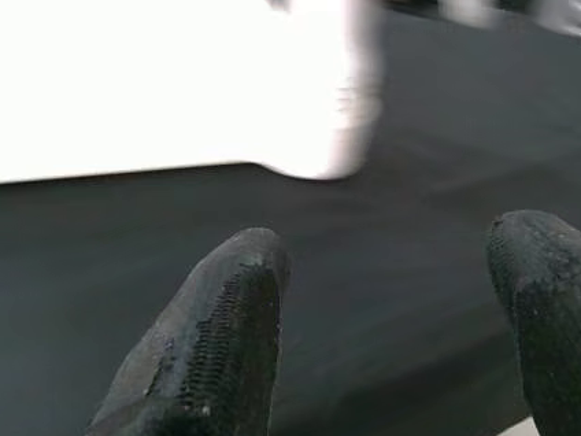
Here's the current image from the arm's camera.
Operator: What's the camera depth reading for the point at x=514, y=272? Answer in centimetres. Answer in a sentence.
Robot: From the viewpoint of this photo, the point at x=514, y=272 is 8.4 cm away.
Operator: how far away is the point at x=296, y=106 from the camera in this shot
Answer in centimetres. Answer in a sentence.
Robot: Measured from the camera, the point at x=296, y=106 is 30.5 cm away.
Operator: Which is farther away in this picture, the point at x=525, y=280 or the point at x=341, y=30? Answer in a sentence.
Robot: Between the point at x=525, y=280 and the point at x=341, y=30, the more distant from the lens is the point at x=341, y=30.
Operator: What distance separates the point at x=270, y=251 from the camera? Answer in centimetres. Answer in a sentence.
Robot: The camera depth at the point at x=270, y=251 is 9.3 cm.
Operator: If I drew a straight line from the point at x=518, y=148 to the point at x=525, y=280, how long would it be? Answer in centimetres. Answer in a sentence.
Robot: The Euclidean distance from the point at x=518, y=148 to the point at x=525, y=280 measures 33.8 cm.
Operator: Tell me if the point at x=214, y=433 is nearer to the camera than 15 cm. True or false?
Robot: True
